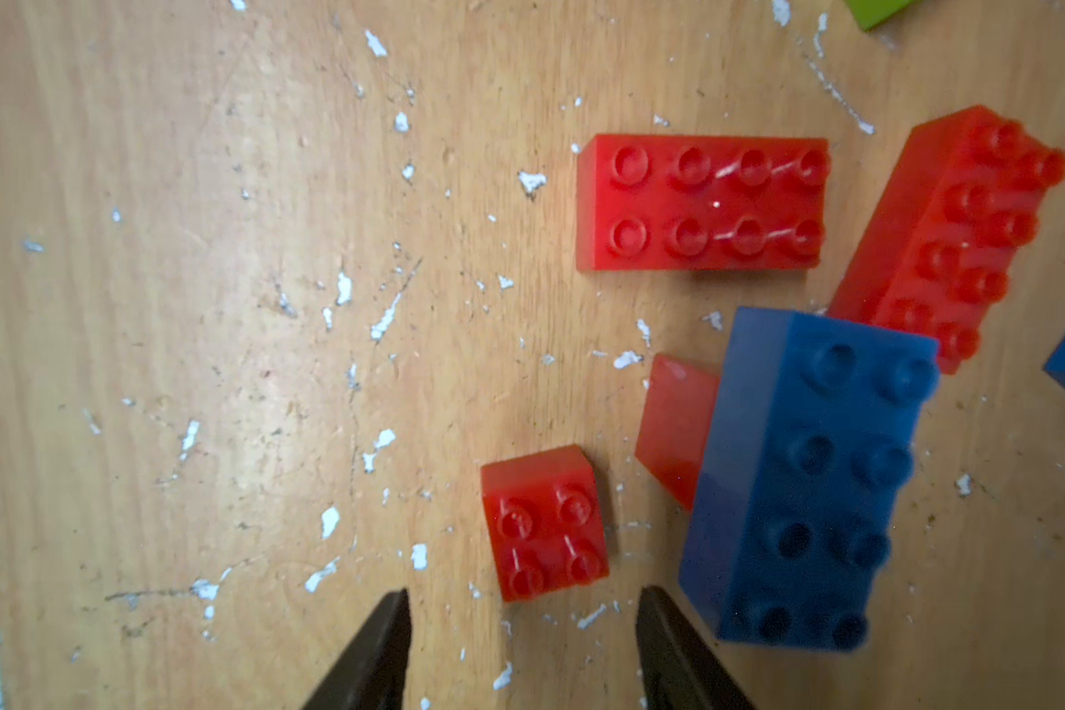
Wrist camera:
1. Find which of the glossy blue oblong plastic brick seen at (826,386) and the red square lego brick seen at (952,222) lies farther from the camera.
red square lego brick
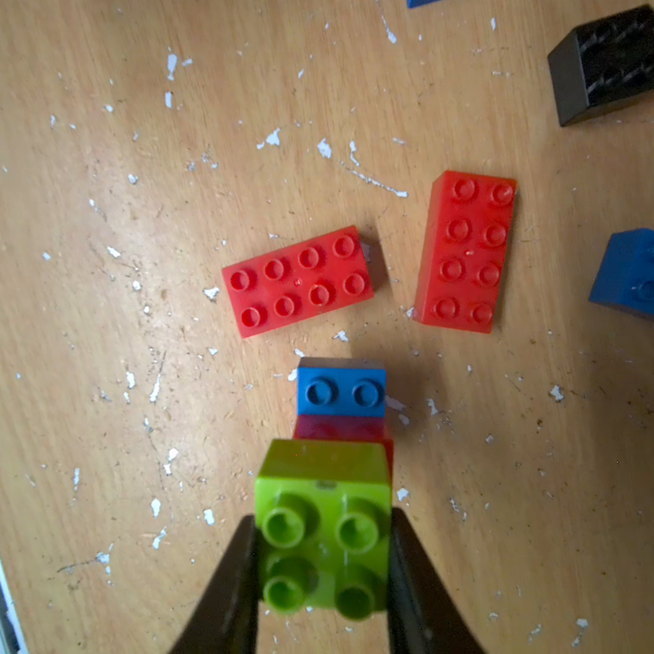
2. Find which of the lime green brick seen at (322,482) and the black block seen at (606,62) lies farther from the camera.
black block
